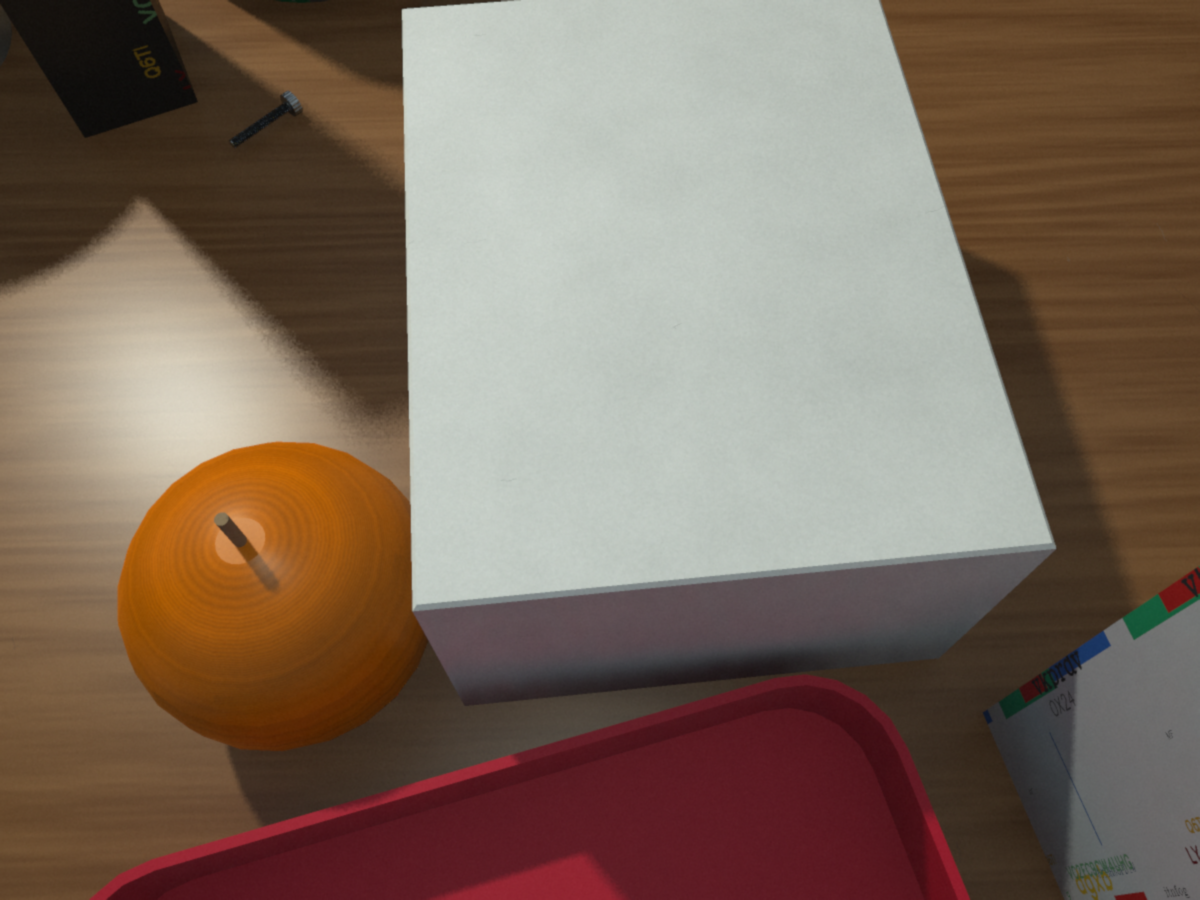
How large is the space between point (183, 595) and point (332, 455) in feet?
0.129

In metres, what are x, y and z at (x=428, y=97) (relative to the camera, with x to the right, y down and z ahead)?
(-0.036, -0.075, 0.218)

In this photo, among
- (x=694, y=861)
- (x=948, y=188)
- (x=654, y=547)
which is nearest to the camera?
(x=654, y=547)

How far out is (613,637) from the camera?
7.56 inches

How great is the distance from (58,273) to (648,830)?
0.711 ft

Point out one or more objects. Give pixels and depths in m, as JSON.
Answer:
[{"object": "box", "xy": [690, 352], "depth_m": 0.188}]

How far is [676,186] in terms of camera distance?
0.677 feet

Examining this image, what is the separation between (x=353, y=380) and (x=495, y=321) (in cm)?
8.8

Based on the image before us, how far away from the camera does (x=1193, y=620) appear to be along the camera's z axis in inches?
5.82

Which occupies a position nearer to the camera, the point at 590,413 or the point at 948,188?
the point at 590,413

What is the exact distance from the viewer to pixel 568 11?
0.229 metres

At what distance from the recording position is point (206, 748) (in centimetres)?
22.5

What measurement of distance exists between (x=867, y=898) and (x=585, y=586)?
9.8cm

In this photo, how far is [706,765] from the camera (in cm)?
22.0

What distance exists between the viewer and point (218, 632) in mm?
181

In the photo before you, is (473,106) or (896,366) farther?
(473,106)

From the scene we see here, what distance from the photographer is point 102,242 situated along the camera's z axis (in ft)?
0.946

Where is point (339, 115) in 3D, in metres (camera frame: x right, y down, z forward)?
(-0.079, -0.101, 0.309)
